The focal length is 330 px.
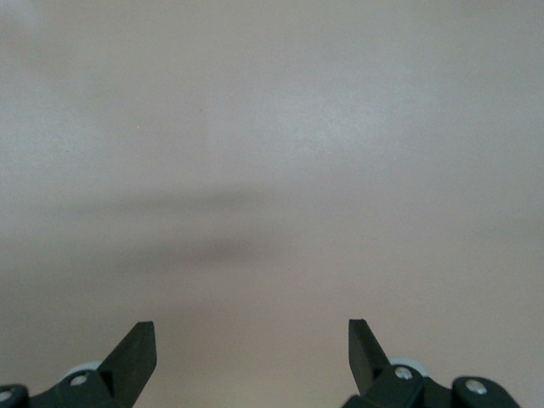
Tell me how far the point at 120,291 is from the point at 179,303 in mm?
114

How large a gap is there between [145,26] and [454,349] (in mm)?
819

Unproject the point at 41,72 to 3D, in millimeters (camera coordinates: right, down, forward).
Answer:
(-397, -226, 555)

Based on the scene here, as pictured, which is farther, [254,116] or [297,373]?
[297,373]

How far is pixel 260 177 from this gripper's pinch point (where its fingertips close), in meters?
0.435

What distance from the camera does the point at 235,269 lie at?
0.614m

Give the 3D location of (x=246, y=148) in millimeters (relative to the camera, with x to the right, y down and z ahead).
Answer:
(-48, -100, 576)

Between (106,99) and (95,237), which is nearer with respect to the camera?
(106,99)

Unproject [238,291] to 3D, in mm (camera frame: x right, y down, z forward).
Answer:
(-67, 164, 621)

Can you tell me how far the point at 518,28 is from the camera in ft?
1.773

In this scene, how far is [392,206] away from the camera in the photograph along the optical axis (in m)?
0.593

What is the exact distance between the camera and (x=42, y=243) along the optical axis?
1.985 feet

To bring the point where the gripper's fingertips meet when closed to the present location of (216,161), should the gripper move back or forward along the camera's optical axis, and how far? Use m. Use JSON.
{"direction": "forward", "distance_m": 0.417}

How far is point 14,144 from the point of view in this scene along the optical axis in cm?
57.4

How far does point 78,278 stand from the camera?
616mm

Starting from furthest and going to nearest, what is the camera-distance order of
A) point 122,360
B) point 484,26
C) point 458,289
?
point 458,289 → point 484,26 → point 122,360

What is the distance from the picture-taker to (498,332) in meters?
0.635

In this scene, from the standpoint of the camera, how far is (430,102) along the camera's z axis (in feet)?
1.842

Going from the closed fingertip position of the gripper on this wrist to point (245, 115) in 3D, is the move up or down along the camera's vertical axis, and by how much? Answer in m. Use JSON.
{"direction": "up", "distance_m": 0.215}

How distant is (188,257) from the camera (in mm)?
610

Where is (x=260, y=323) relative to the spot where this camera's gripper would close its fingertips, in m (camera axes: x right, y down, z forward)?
(-0.015, 0.168, 0.468)

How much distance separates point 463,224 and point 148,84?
24.13 inches

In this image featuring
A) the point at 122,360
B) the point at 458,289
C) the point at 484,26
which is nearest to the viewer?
the point at 122,360

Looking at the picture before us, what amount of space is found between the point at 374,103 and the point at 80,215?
1.842ft

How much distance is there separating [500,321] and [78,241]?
81.6cm

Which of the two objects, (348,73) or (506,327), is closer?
(348,73)

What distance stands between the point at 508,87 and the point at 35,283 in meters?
0.924
